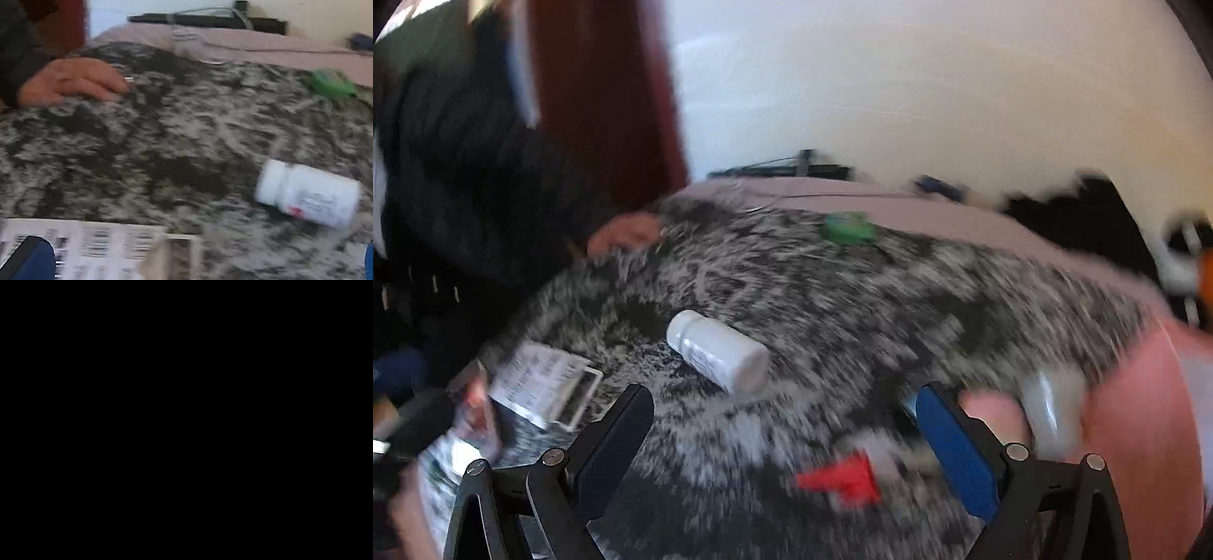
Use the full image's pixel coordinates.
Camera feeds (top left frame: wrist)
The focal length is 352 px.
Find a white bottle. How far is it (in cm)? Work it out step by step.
Pixel: (307, 194)
Edges: (300, 219), (315, 168)
Span in the image = √((315 - 300)² + (219 - 168)²) = 53 px
Actual span ≈ 4.3 cm
Distance from the camera = focal length · actual span / span in the image = 352 · 4.3 / 53 = 28.6 cm
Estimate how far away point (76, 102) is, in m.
0.404
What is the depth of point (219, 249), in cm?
25.1
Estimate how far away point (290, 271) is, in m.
0.240
